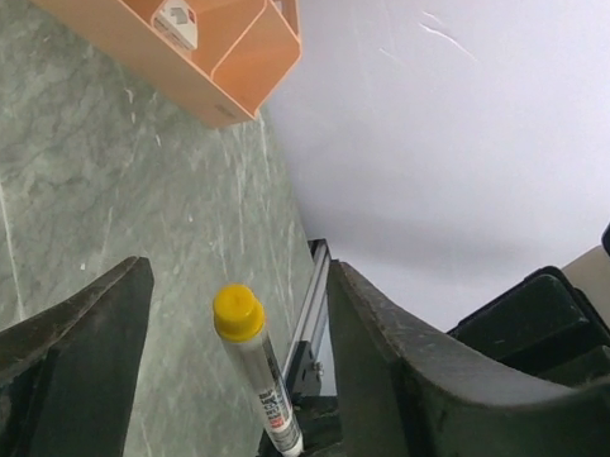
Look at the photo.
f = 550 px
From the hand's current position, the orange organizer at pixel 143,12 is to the left.
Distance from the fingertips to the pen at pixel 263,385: three centimetres.
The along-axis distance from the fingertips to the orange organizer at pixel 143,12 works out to twenty-two centimetres.
